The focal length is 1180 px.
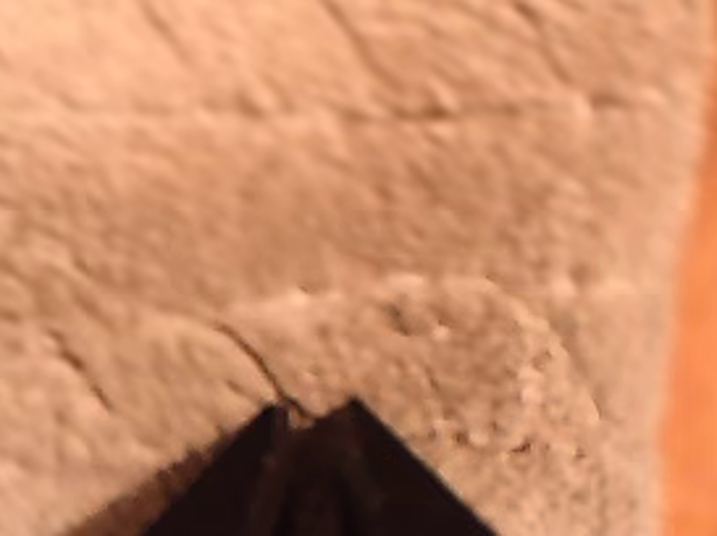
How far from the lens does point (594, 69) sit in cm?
15.3

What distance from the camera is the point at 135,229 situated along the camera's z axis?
0.437 feet

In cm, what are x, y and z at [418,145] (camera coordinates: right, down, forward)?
(0.7, -1.5, 14.3)

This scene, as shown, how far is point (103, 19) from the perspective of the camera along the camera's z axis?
0.134 m

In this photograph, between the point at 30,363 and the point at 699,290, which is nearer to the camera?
the point at 30,363

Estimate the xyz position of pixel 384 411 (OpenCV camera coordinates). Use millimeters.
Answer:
(3, 17, 139)

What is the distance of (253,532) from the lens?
0.335ft

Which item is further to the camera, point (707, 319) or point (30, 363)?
point (707, 319)

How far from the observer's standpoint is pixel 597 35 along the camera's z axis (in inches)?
6.06

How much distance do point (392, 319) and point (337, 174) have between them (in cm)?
1.8

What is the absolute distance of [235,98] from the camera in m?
0.137

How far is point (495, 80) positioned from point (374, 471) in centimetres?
5.7

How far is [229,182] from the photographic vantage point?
5.37 inches

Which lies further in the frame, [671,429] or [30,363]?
[671,429]

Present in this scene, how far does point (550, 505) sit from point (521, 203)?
3.7 centimetres

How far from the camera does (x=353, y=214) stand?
0.460 ft

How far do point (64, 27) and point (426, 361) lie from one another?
0.188ft

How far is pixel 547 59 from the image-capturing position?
0.150m

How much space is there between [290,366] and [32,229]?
0.033 metres

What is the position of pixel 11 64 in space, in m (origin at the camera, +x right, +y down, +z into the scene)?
(-0.039, -0.023, 0.130)
